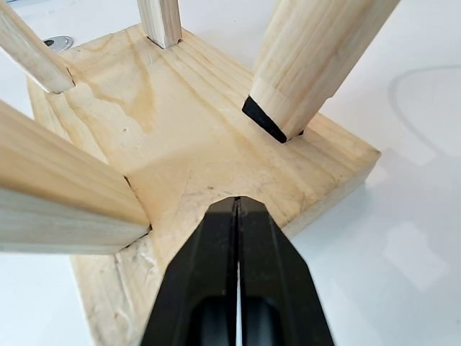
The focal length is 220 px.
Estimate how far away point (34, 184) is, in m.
0.063
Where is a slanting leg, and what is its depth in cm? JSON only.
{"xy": [315, 39], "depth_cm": 9.5}
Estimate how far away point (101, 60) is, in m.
0.199
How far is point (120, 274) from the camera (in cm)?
9.9
